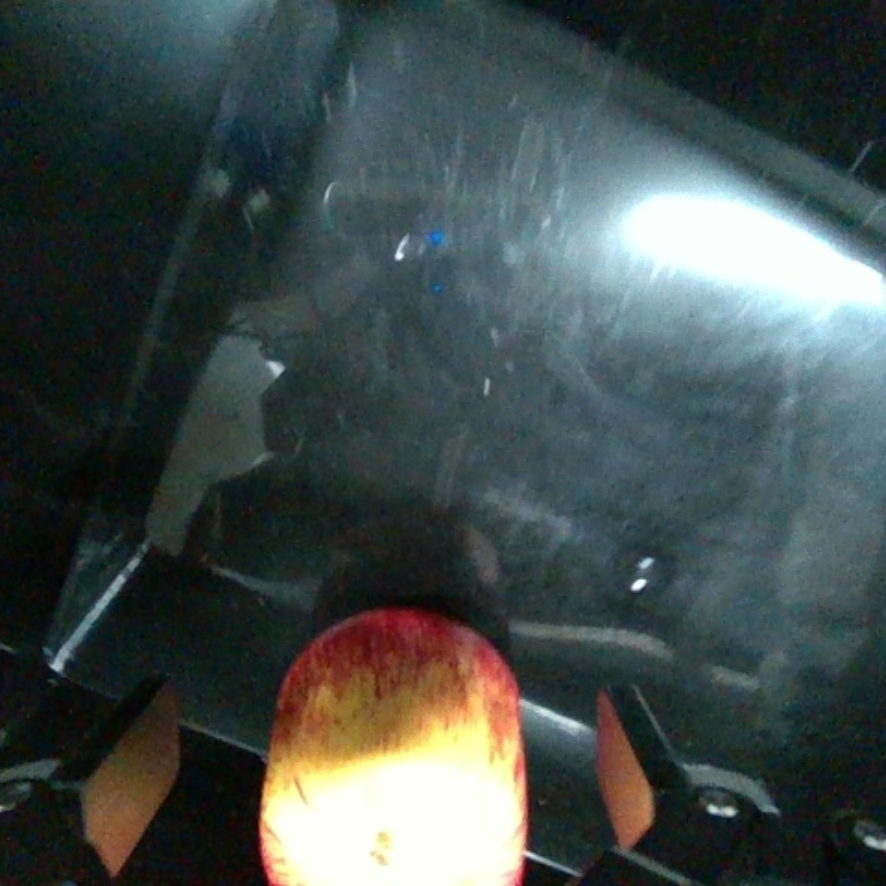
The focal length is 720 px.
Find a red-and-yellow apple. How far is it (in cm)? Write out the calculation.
Location: (394, 755)
Edges: (270, 746), (523, 746)
Size in the image = 523 − 270 = 253 px
Actual size ≈ 5.9 cm
Distance from the camera = focal length × actual size / size in the image = 720 × 5.9 / 253 = 16.8 cm
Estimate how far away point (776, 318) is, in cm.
18.0
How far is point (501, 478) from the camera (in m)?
0.197
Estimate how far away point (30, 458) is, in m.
0.156
